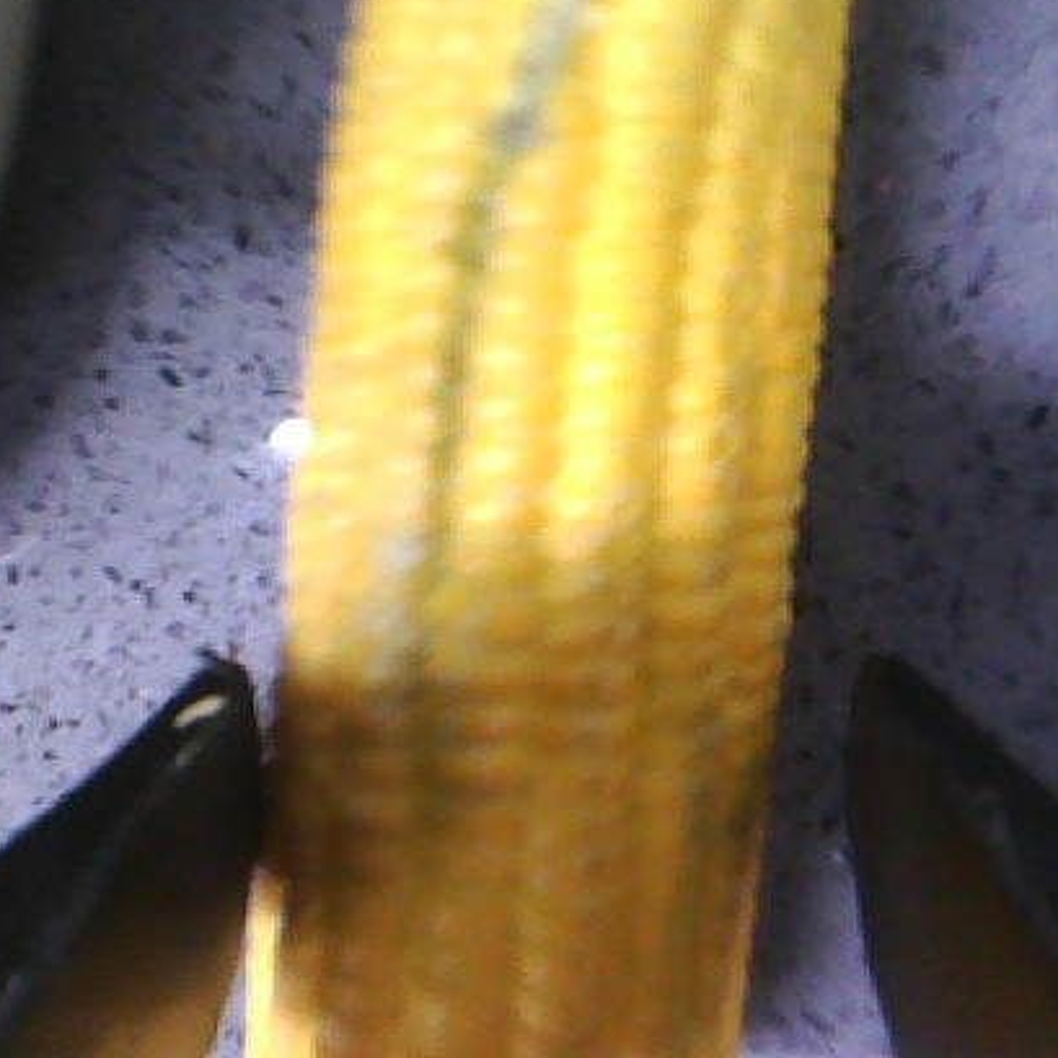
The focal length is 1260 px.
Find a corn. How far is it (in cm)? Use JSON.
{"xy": [575, 241], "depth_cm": 9.5}
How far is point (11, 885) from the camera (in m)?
0.080
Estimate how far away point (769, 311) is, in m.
0.102
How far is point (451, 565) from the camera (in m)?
0.097
